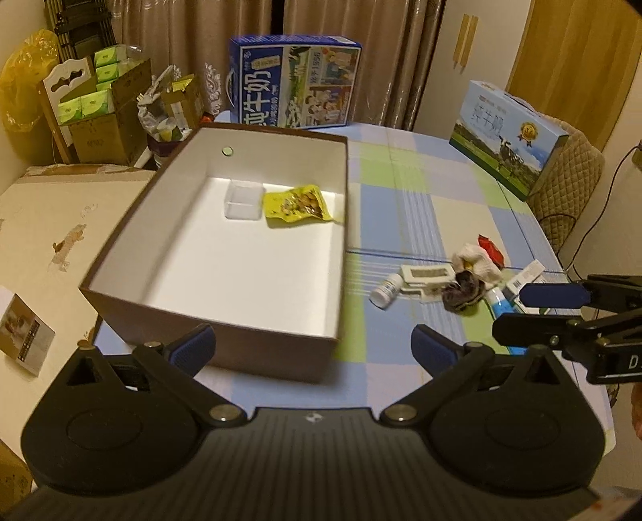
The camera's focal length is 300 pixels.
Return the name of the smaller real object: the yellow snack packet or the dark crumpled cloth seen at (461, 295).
The dark crumpled cloth.
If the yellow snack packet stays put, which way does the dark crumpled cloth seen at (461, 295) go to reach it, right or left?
Left.
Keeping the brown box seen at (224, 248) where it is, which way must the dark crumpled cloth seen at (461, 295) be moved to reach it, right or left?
Left.
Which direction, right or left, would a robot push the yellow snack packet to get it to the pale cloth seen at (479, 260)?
Right.
